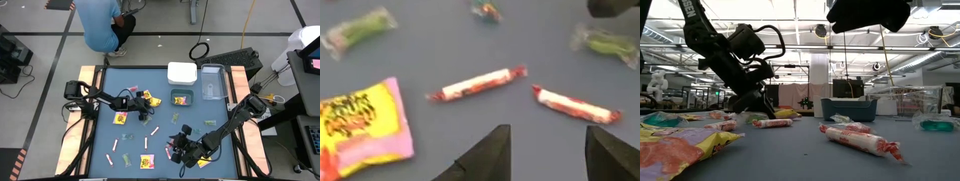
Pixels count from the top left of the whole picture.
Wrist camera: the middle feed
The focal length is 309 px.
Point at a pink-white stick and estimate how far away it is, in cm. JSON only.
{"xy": [575, 105], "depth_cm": 26.5}
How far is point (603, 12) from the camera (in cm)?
28.9
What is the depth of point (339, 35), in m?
0.306
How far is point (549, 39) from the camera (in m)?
0.323
